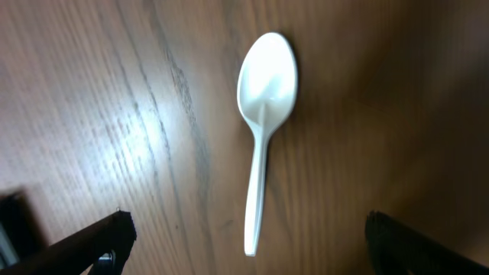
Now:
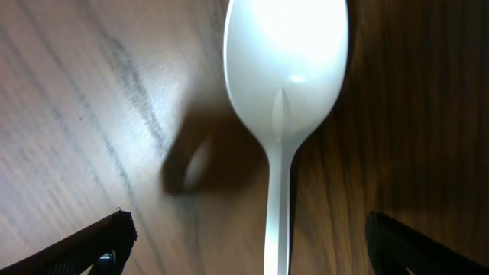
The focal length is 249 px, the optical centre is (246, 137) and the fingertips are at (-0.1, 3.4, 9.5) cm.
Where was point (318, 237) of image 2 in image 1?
[280, 194]
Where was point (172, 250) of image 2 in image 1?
[189, 199]
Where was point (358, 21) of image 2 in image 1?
[302, 73]
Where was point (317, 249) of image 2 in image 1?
[279, 203]
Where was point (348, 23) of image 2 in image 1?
[297, 73]
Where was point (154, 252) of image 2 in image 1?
[176, 201]
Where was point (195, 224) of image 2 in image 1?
[206, 182]
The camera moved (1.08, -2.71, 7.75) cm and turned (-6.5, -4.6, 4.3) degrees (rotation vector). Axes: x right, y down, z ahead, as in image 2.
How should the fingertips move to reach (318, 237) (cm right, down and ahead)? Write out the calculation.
In image 1: (280, 194)
Lens distortion: small
Corrected for the turn = (280, 194) rotated by (6.5, 4.6, -4.3) degrees = (303, 162)
Parallax in y = 162 - 237 = -75 px
Pixels from centre = 162 - 137 = 25 px
Depth = (focal length * move down - pixels from centre * move ahead) / parallax = (249 * (-2.71) - 25 * 7.75) / (-75) = (-674.79 - 193.75) / (-75) = -868.54 / (-75) = 11.6 cm
Right of the camera = (x - centre x) * depth / focal length = (318 - 246) * 11.6 / 249 = 3.4 cm
Down from the camera = (y - centre y) * depth / focal length = (237 - 137) * 11.6 / 249 = 4.7 cm
Offset = (right, down, depth) - fingertips = (3.4, 4.7, 11.6) - (-0.1, 3.4, 9.5) = (3.5, 1.3, 2.1) cm
Would closing now pinch that exact spot? no
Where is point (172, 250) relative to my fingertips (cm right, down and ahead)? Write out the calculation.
In image 1: (189, 199)
Lens distortion: small
Corrected for the turn = (189, 199) rotated by (6.5, 4.6, -4.3) degrees = (214, 172)
Parallax in y = 172 - 250 = -78 px
Pixels from centre = 172 - 137 = 35 px
Depth = (focal length * move down - pixels from centre * move ahead) / parallax = (249 * (-2.71) - 35 * 7.75) / (-78) = (-674.79 - 271.25) / (-78) = -946.04 / (-78) = 12.1 cm
Right of the camera = (x - centre x) * depth / focal length = (172 - 246) * 12.1 / 249 = -3.6 cm
Down from the camera = (y - centre y) * depth / focal length = (250 - 137) * 12.1 / 249 = 5.5 cm
Offset = (right, down, depth) - fingertips = (-3.6, 5.5, 12.1) - (-0.1, 3.4, 9.5) = (-3.5, 2.1, 2.6) cm
Would closing now pinch that exact spot? no
